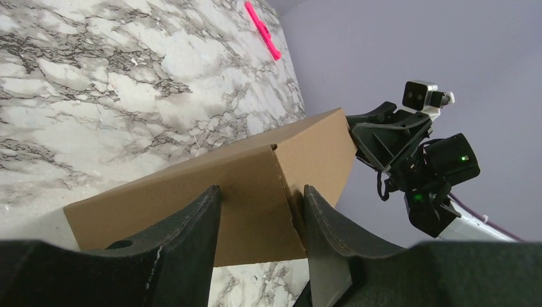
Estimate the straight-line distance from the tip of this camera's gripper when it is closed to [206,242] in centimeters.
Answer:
4.5

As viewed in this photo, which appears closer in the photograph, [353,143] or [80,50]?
[80,50]

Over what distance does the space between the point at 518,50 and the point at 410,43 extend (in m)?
0.251

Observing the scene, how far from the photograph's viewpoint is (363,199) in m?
0.883

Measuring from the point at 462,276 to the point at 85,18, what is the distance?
1.140ft

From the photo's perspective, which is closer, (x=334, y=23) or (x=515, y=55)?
(x=515, y=55)

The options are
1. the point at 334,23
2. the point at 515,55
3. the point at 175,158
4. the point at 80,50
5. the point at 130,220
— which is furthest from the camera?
the point at 334,23

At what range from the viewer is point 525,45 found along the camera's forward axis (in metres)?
0.691

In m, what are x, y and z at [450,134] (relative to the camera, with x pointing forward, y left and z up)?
(0.772, -0.497, 0.062)

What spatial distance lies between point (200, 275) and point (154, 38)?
0.336m

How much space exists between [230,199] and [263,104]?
1.549 ft

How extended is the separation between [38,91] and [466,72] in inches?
35.58

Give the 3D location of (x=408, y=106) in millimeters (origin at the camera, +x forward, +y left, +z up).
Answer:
(441, -215, 80)

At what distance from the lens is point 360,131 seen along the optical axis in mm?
360

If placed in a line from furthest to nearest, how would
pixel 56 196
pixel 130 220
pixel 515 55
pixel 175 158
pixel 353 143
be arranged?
pixel 515 55 > pixel 353 143 > pixel 175 158 > pixel 56 196 > pixel 130 220

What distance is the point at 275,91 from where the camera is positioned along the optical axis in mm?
694

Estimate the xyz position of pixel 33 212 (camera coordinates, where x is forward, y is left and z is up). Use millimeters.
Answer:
(192, 168, -39)

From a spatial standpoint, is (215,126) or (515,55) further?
(515,55)

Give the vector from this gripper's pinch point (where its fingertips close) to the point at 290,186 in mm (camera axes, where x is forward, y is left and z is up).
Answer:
(-10, -16, 4)

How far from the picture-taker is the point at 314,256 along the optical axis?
0.100 metres

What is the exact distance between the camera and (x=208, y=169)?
0.150m

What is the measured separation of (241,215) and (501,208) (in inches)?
34.27

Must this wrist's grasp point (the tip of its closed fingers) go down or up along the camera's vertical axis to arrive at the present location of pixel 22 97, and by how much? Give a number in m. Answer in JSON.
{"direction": "up", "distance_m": 0.063}

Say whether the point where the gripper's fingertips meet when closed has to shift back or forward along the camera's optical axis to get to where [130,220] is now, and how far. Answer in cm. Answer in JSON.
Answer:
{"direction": "forward", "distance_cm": 3.3}

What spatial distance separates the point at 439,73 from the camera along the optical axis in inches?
30.33

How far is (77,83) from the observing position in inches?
9.58

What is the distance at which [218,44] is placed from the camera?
49.4 cm
